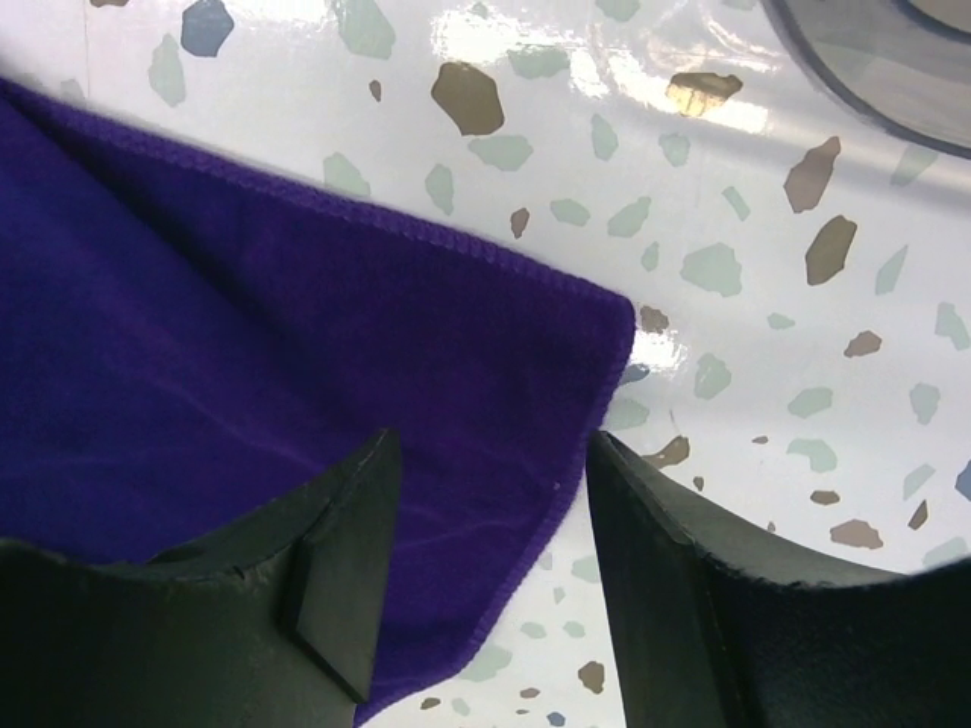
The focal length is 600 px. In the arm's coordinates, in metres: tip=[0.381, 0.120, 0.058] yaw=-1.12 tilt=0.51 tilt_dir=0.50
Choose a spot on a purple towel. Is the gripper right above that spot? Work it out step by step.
Purple towel: at (217, 322)
Where the gripper would land: (496, 377)
Error right in the picture ≈ -0.088 m
Error up in the picture ≈ 0.018 m
Picture right, in the arm's axes = (cos(yaw), sin(yaw)) = (cos(-1.12), sin(-1.12)) = (0.436, -0.900)
Picture up, in the arm's axes = (-sin(yaw), cos(yaw)) = (0.900, 0.436)
Move = error right × picture right + error up × picture up = -0.088 × (0.436, -0.900) + 0.018 × (0.900, 0.436) = (-0.022, 0.087) m
Target = tip + move = (0.381, 0.120) + (-0.022, 0.087) = (0.359, 0.207) m
Length of the move = √((-0.022)² + 0.087²) = 0.090 m
Lined up (within 0.02 m)? 0.090 ≥ 0.02, so no
